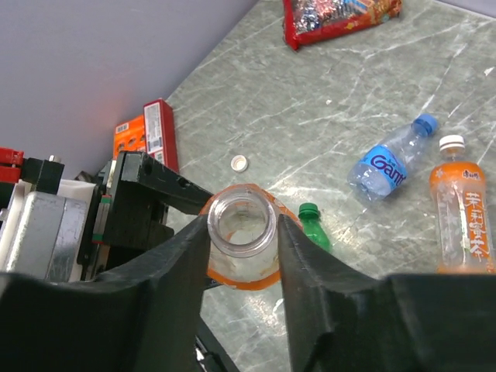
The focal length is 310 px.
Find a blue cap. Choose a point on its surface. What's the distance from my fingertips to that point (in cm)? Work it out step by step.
Where the fingertips would meet: at (242, 222), depth ≈ 14.9 cm
Blue cap: at (426, 120), depth ≈ 45.7 cm
Ahead = object depth − fingertip depth = 45.7 − 14.9 = 30.8 cm
Right of the fingertips ≈ 26.7 cm
Down from the fingertips ≈ -11.5 cm
Straight-line distance = √(ahead² + right² + down²) = √(30.8² + 26.7² + (-11.5)²) = 42.4 cm
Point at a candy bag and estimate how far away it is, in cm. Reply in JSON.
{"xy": [312, 21], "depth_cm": 59.3}
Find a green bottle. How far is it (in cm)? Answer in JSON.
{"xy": [308, 215], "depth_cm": 47.6}
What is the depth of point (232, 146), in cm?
60.6
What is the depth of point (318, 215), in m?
0.499
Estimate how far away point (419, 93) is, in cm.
51.1
